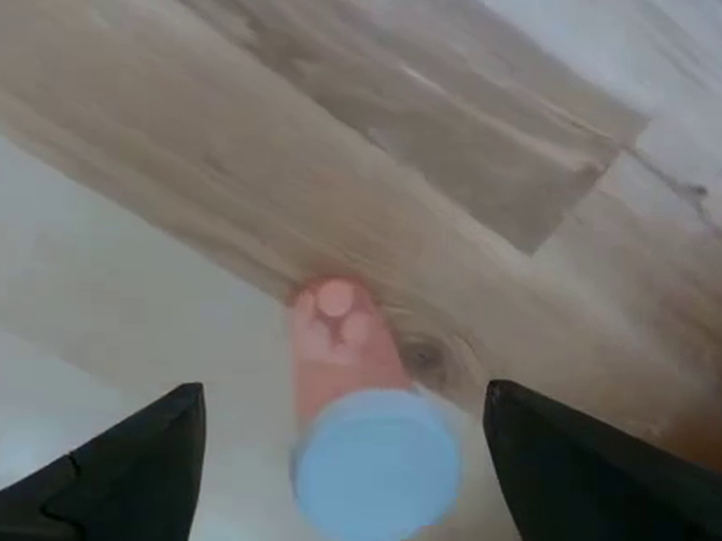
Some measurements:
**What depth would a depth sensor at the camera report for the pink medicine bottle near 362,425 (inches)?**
Around 3.3 inches.

